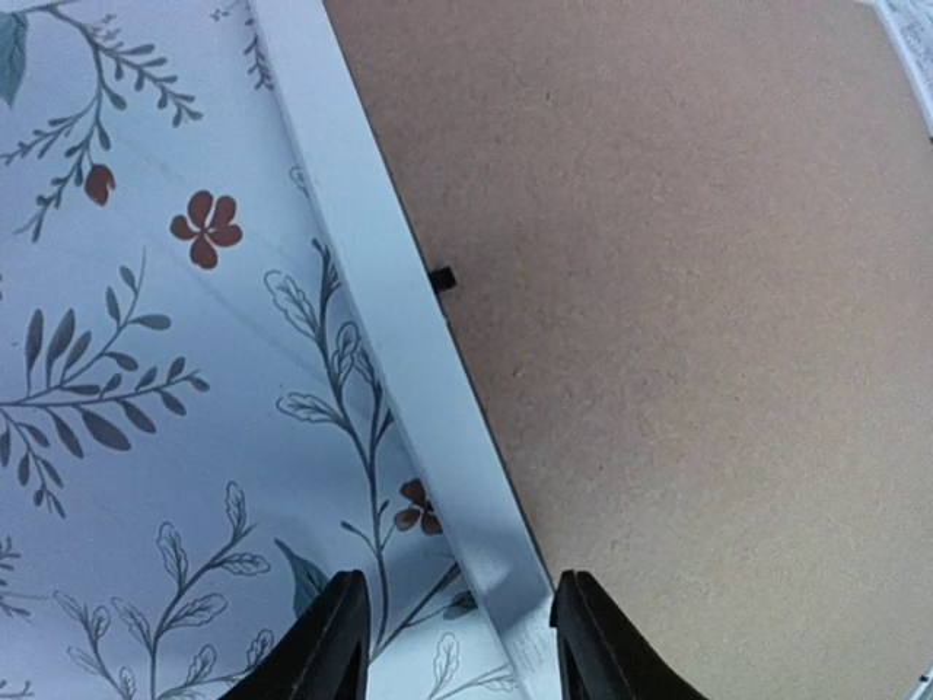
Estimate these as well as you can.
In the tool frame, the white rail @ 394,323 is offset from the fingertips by 1.3 centimetres to the left, 5.0 centimetres up and 2.4 centimetres forward.
